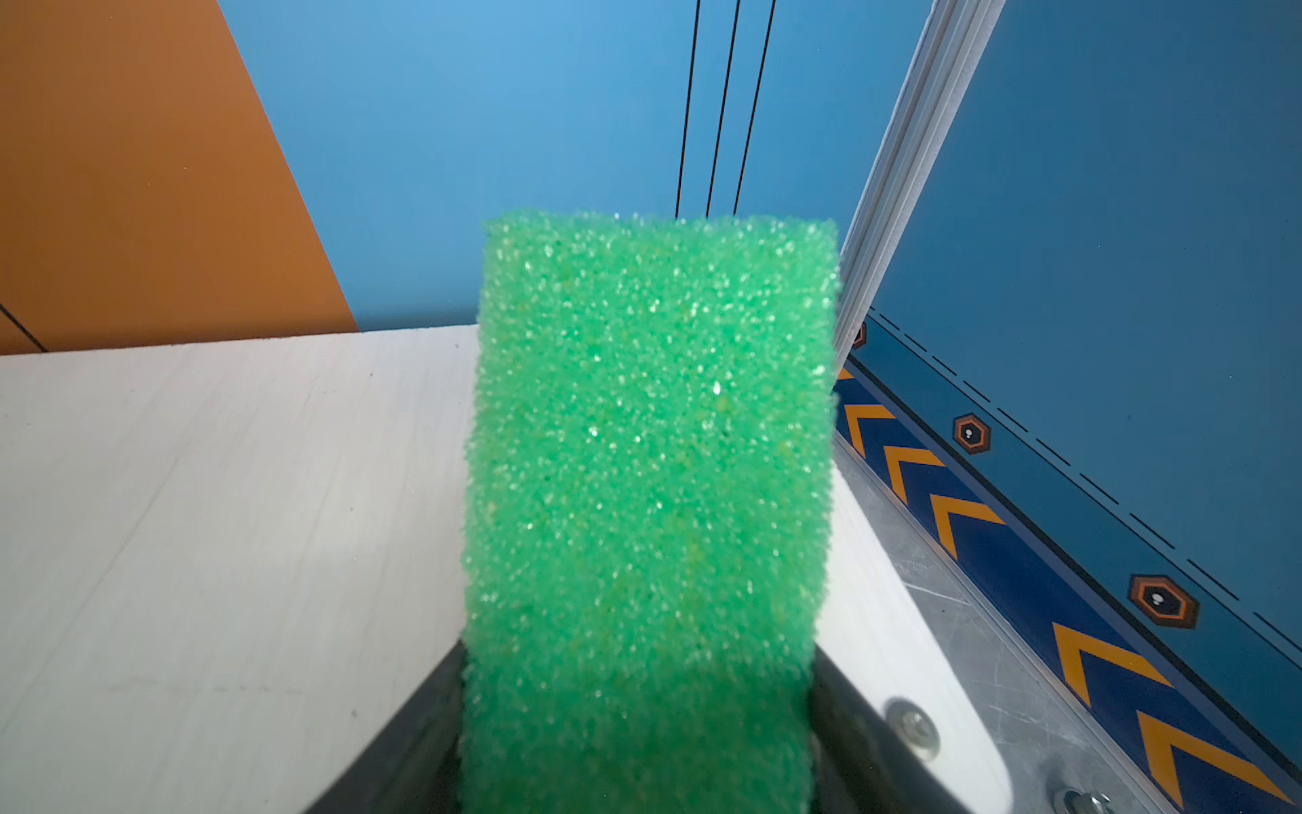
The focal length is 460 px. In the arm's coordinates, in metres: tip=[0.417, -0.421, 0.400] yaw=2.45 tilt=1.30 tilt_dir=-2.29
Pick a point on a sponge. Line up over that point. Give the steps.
Sponge: pixel (648, 450)
Spot straight below the gripper: (621, 713)
Error right in the picture ~ 0.000 m
Error up in the picture ~ 0.013 m
Picture right, in the arm's axes = (cos(yaw), sin(yaw)) = (cos(2.45), sin(2.45)) = (-0.770, 0.638)
Picture up, in the arm's axes = (-sin(yaw), cos(yaw)) = (-0.638, -0.770)
Move = error right * picture right + error up * picture up = 0.000 * (-0.770, 0.638) + 0.013 * (-0.638, -0.770) = (-0.008, -0.010) m
Target = tip + move = (0.417, -0.421) + (-0.008, -0.010) = (0.409, -0.431) m
Distance to move = sqrt((-0.008)**2 + (-0.010)**2) = 0.013 m
Already lined up (within 0.02 m)? 0.013 < 0.02, so yes
